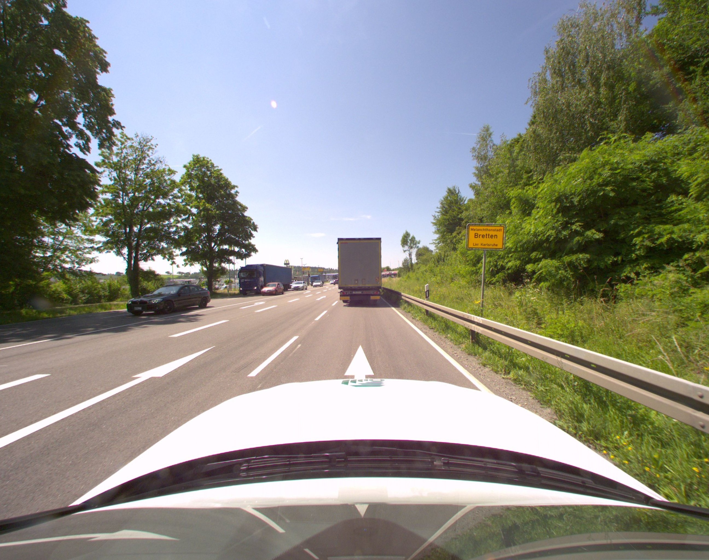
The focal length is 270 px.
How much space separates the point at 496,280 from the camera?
13.0 meters

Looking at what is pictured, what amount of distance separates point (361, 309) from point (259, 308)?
6.04 metres

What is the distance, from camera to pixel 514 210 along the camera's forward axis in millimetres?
11447

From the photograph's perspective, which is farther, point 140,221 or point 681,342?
point 140,221

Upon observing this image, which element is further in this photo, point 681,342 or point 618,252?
point 618,252

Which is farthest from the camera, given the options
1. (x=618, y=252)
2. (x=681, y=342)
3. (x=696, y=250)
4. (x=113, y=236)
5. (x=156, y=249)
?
(x=156, y=249)

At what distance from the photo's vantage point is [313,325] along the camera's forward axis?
910 cm

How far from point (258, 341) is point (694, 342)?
8.34 meters

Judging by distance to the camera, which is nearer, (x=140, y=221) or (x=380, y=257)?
(x=380, y=257)

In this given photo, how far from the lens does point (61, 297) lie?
23824mm

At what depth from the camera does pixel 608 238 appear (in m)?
7.81

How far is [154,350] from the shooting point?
20.3ft

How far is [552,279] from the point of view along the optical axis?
7.72 m

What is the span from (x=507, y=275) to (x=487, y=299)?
105 inches

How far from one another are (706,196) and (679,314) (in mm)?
2555

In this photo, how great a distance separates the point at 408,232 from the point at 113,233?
40573 millimetres

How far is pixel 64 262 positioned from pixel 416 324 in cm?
3155

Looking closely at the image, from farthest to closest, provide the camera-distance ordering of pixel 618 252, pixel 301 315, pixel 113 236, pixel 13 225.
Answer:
pixel 113 236 > pixel 13 225 > pixel 301 315 > pixel 618 252

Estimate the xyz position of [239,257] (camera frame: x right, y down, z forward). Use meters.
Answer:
(-18.55, -3.17, 41.02)

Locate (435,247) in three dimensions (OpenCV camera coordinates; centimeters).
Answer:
(1289, -514, 4482)

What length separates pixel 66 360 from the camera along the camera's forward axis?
17.4ft

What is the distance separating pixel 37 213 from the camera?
15226 millimetres

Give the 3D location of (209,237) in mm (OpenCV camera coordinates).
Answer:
(-20535, -5540, 36344)
